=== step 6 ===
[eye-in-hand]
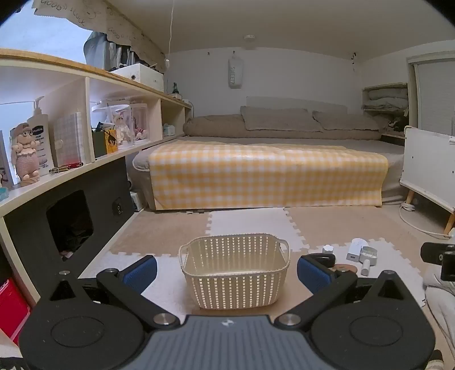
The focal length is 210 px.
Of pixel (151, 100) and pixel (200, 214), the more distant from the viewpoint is pixel (151, 100).
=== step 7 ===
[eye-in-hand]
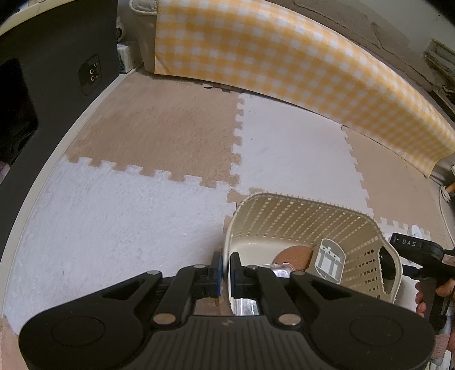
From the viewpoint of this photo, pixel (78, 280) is 19.8 cm away.
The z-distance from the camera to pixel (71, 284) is 19.3 cm.
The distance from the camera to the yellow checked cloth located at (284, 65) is 37.6 cm.
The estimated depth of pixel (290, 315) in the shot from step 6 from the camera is 6.2 cm.
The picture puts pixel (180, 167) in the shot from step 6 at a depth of 74.0 cm.
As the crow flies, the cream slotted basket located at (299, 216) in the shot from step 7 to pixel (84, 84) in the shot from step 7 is 44.9 cm.
